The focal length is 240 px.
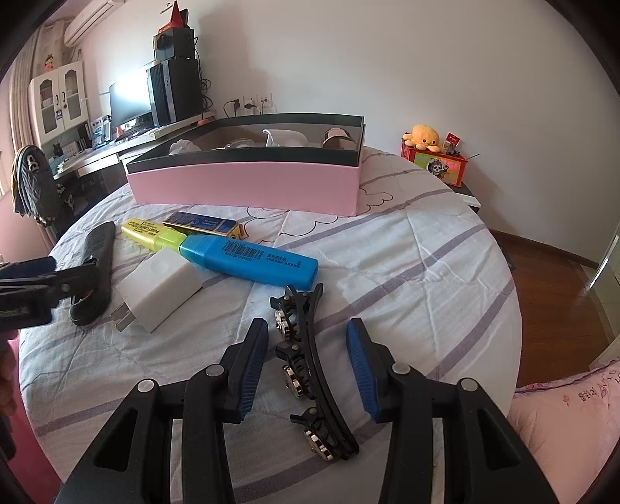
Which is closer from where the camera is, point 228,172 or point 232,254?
point 232,254

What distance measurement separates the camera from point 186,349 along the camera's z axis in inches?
4.37

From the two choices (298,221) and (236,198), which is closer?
(298,221)

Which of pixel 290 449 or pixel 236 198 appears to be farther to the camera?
pixel 236 198

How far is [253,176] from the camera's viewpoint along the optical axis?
7.83 inches

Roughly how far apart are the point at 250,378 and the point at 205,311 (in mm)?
68

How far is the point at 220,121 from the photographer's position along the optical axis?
0.38 m

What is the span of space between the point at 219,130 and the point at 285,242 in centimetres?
35.8

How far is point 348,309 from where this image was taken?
12.8 centimetres

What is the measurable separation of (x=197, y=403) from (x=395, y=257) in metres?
0.15

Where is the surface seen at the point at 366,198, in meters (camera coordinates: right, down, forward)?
(0.061, -0.067, 0.225)

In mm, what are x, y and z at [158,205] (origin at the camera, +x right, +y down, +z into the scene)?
(-176, -72, 241)

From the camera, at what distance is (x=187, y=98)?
36.86 inches

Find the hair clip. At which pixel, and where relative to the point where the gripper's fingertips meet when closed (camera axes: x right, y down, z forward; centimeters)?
(310,372), offset (0.1, 0.8, -3.6)

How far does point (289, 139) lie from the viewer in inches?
9.55

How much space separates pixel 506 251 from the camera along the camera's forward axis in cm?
122.6

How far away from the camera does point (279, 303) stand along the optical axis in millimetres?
123

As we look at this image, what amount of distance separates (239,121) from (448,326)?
448mm
